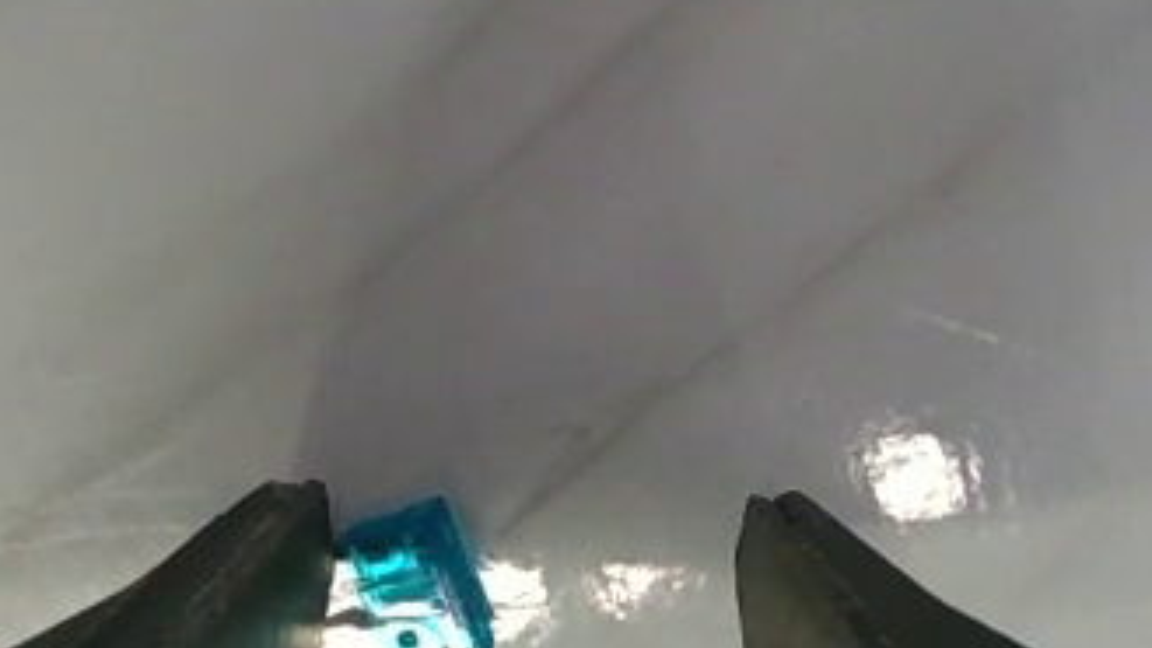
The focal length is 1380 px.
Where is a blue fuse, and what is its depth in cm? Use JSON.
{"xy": [421, 597], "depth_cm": 15.1}
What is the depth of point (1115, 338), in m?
0.147
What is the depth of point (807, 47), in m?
0.135
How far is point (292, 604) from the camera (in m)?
0.131
